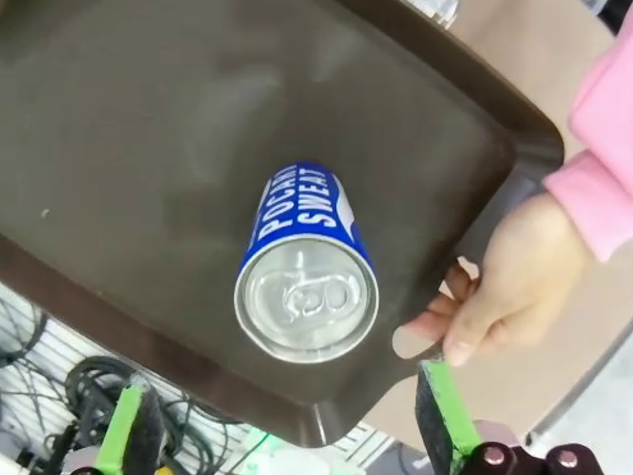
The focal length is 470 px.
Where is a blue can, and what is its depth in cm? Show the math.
Position in the image: (306, 277)
Endpoints: (248, 246), (377, 287)
Size in the image = √((377 - 248)² + (287 - 246)²) = 135 px
Physical size ≈ 4.6 cm
Distance from the camera = focal length · physical size / size in the image = 470 · 4.6 / 135 = 16.0 cm
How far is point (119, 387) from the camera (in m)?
0.72
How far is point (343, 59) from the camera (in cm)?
25.5
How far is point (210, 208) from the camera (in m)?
0.28
